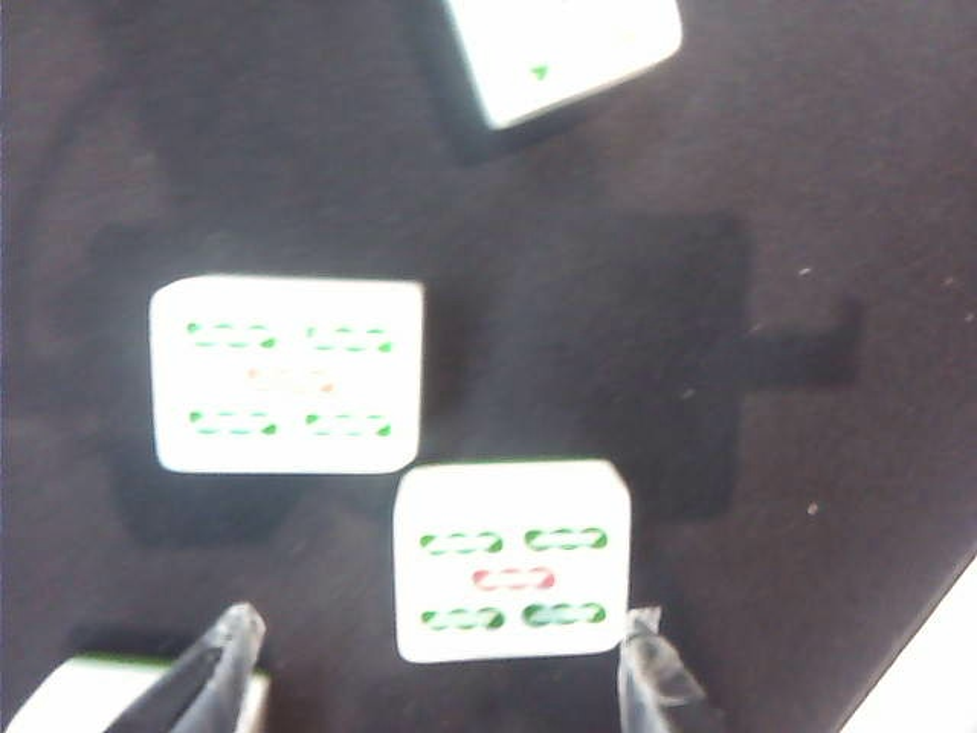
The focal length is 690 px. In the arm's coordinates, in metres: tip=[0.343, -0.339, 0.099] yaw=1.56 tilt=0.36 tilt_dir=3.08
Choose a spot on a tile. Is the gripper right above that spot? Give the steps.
Tile: pixel (512, 561)
Spot straight below the gripper: (448, 539)
Gap right in the picture: about 0.012 m
Gap up in the picture: about -0.005 m
Picture right, in the arm's axes = (cos(yaw), sin(yaw)) = (cos(1.56), sin(1.56)) = (0.011, 1.000)
Picture up, in the arm's axes = (-sin(yaw), cos(yaw)) = (-1.000, 0.011)
Move = gap right * picture right + gap up * picture up = 0.012 * (0.011, 1.000) + (-0.005) * (-1.000, 0.011) = (0.005, 0.012) m
Goal = tip + move = (0.343, -0.339) + (0.005, 0.012) = (0.348, -0.327) m
Distance to move = sqrt(0.005^2 + 0.012^2) = 0.013 m
Lined up (within 0.02 m)? 0.013 < 0.02, so yes
